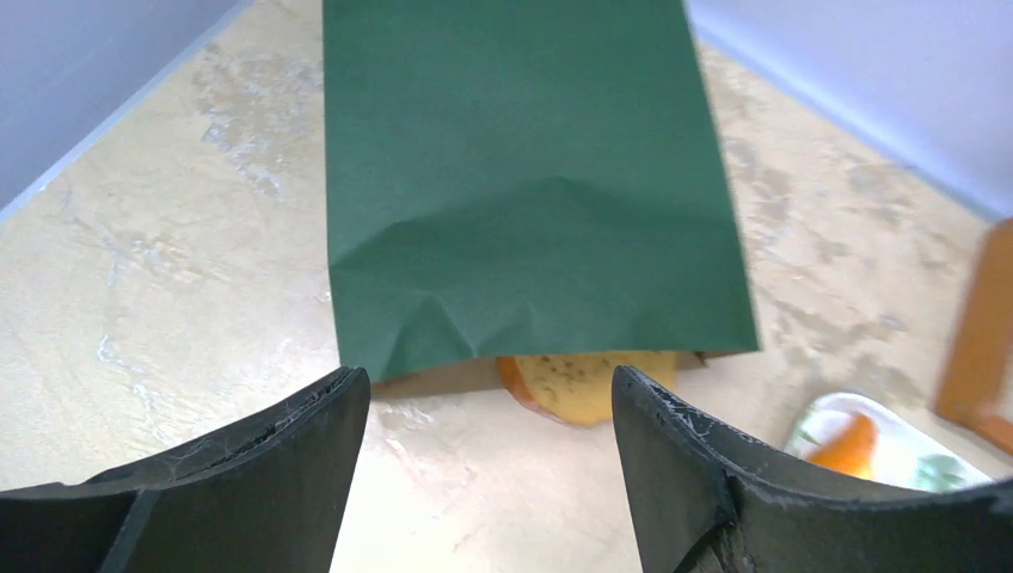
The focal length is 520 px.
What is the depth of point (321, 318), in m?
0.339
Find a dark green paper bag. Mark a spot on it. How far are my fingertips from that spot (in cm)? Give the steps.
Where the fingertips would meet: at (488, 375), depth ≈ 14.8 cm
Dark green paper bag: at (533, 233), depth ≈ 28.3 cm
Forward = object depth − fingertip depth = 28.3 − 14.8 = 13.5 cm
Right of the fingertips ≈ 1.8 cm
Down from the fingertips ≈ -5.6 cm
Total distance = √(forward² + right² + down²) = √(13.5² + 1.8² + (-5.6)²) = 14.7 cm
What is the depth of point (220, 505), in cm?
7.3
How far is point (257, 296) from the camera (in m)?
0.337
